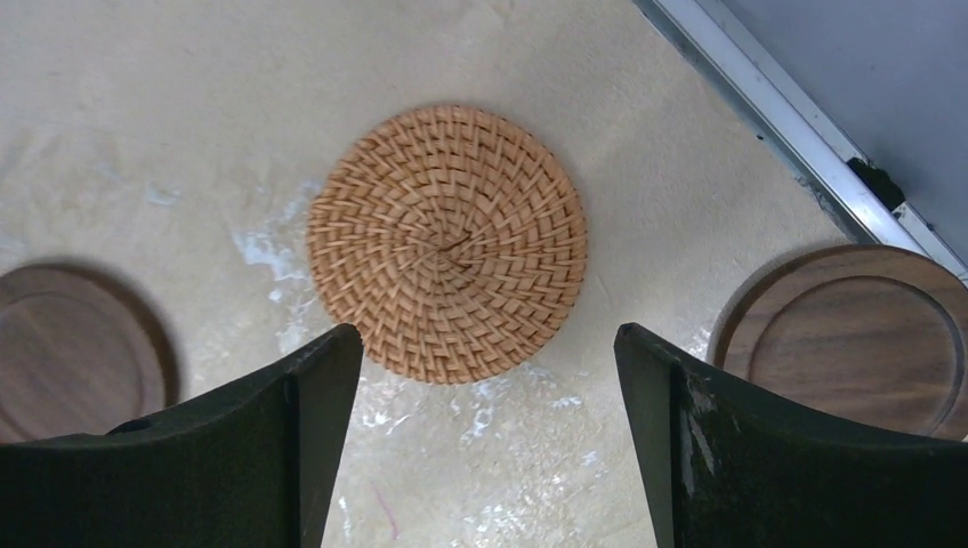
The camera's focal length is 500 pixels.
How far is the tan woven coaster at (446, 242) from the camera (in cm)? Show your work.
Physical size ≈ 9.9 cm
Edges: (352, 144), (546, 344)
Apparent size = √((546 - 352)² + (344 - 144)²) = 279 px
Distance from the camera = focal length × physical size / apparent size = 500 × 9.9 / 279 = 17.7 cm
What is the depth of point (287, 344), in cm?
19.3
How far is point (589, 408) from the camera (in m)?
0.188
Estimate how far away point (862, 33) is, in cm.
19.1
